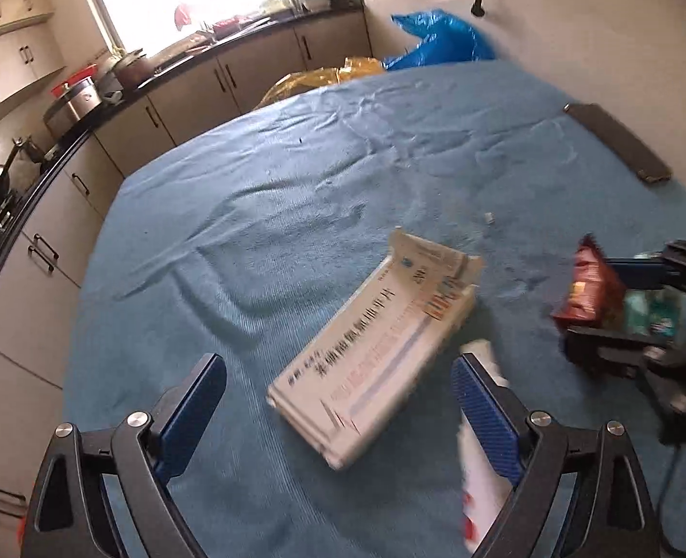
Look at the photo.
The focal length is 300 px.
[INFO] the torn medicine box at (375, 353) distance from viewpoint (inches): 5
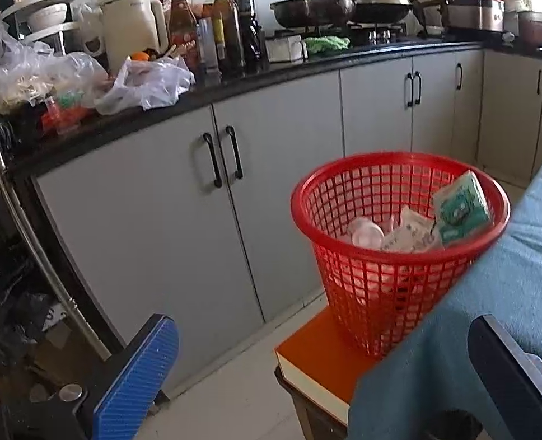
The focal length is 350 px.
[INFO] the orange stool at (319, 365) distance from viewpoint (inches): 14
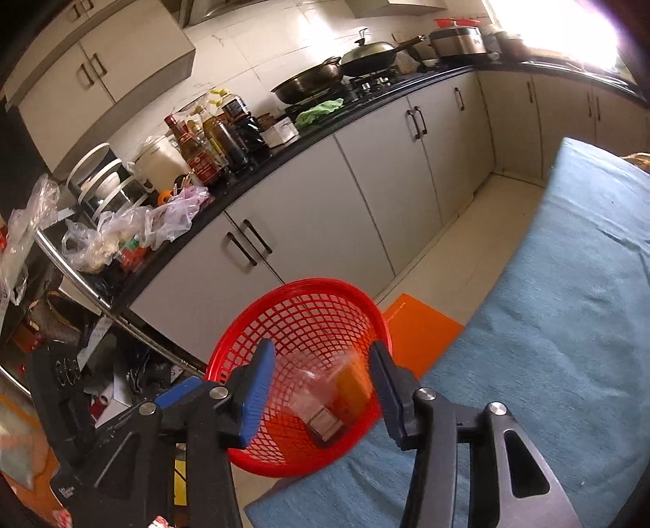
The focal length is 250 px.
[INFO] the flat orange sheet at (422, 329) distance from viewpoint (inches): 14
